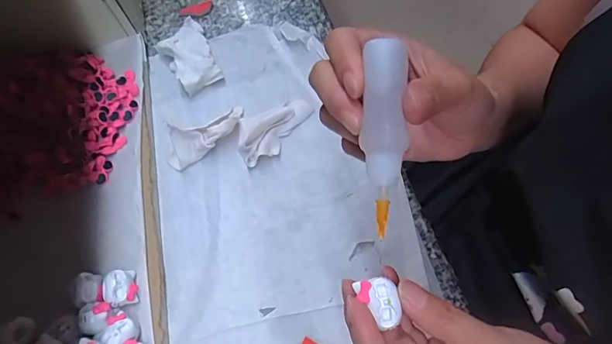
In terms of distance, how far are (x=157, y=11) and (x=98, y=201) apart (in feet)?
0.861

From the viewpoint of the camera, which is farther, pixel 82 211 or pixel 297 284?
pixel 82 211

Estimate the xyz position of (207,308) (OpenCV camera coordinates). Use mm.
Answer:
(-73, 101, 322)

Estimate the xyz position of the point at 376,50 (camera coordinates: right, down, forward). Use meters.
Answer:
(0.031, -0.054, 0.194)

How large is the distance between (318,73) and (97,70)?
0.297 metres

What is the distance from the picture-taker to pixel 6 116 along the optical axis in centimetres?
38.3

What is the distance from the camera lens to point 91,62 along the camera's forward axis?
0.436 meters

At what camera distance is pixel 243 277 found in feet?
1.087

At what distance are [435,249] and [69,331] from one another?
267 millimetres

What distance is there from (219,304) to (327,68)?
0.194 meters

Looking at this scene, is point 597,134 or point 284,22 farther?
point 284,22

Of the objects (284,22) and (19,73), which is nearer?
(19,73)

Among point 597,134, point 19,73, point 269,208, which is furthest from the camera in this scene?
point 19,73

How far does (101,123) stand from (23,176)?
0.078 m

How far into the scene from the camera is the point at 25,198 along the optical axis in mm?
375

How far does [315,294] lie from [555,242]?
162 mm

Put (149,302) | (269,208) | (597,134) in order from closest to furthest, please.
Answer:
(597,134) → (149,302) → (269,208)

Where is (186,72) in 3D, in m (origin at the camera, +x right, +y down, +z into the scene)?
(-0.117, -0.097, 0.427)

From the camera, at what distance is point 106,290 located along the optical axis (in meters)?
0.309

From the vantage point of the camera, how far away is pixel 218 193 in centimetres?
37.2

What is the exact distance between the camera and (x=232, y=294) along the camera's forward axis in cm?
32.5

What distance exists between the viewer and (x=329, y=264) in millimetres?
327

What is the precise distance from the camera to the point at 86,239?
369 mm
